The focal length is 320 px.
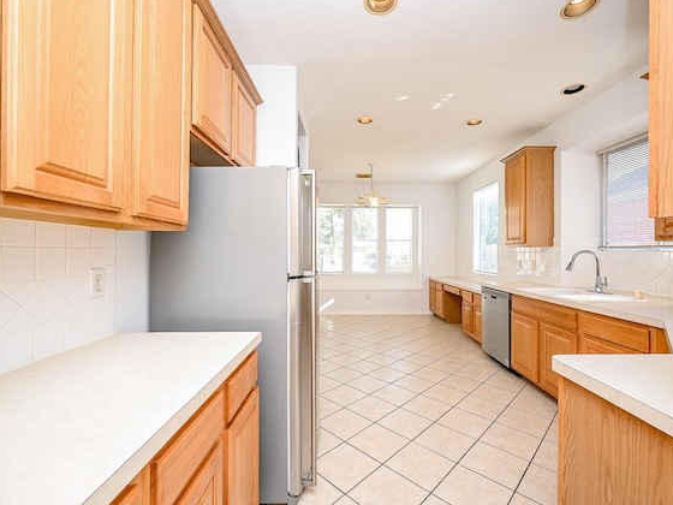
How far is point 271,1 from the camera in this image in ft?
5.76

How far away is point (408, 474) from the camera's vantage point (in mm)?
1760

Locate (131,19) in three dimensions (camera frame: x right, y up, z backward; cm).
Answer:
(-61, 70, -100)

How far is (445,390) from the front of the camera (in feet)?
9.20

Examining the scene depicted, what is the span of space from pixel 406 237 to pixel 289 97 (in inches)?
178

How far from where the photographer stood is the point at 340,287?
6.30m

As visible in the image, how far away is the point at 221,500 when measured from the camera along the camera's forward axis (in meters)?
1.06

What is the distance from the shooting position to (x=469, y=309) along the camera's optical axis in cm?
424

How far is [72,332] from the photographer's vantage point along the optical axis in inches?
47.8

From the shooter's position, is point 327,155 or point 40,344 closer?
point 40,344

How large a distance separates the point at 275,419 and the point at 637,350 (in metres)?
2.01

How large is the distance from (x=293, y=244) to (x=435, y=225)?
5.18 meters

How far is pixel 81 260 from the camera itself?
4.11 ft

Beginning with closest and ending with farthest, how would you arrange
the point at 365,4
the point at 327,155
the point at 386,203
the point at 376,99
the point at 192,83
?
the point at 192,83 → the point at 365,4 → the point at 376,99 → the point at 327,155 → the point at 386,203

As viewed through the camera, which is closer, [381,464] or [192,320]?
[192,320]

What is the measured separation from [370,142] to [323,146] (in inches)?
23.9

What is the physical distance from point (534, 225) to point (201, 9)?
3318 mm

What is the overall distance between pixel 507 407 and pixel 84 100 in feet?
9.97

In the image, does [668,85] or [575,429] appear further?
[575,429]

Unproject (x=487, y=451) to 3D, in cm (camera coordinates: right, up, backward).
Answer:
(93, -122, -193)

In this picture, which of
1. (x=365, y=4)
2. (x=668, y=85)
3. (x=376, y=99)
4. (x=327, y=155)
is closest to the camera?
(x=668, y=85)

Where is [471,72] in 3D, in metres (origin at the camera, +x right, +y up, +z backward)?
(1.03, 1.36, -2.37)

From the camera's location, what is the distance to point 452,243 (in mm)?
6231
